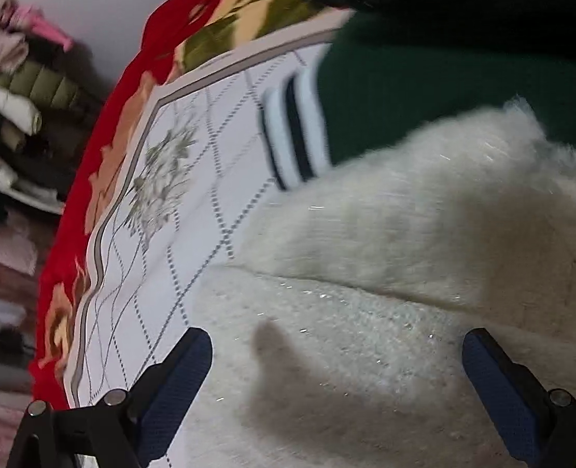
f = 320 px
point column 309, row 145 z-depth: 0.17 m
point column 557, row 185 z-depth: 0.10 m
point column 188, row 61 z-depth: 0.44 m
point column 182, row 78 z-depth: 0.42 m
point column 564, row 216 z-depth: 0.10 m
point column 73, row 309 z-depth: 0.39 m
